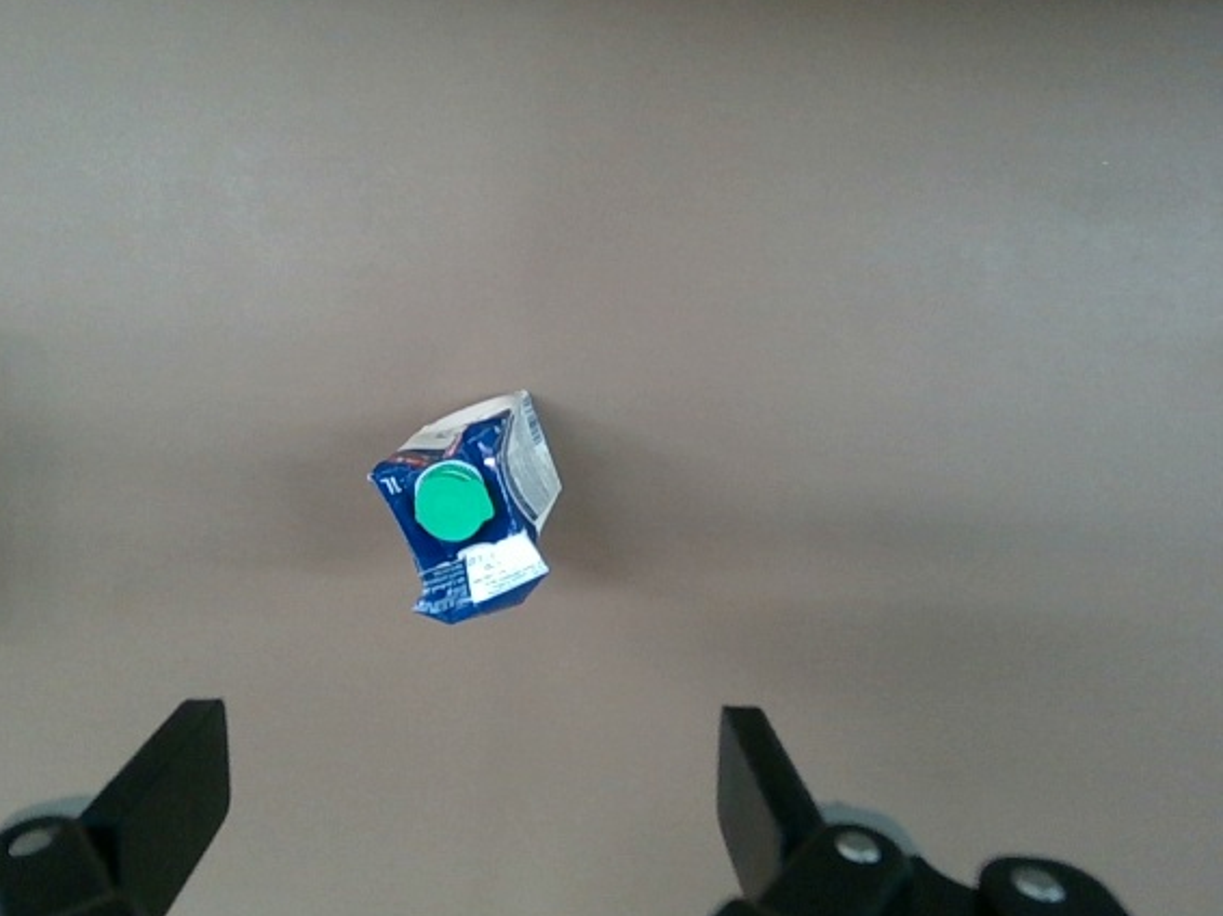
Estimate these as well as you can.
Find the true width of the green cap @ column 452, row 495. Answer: Approx. 3.4 cm.
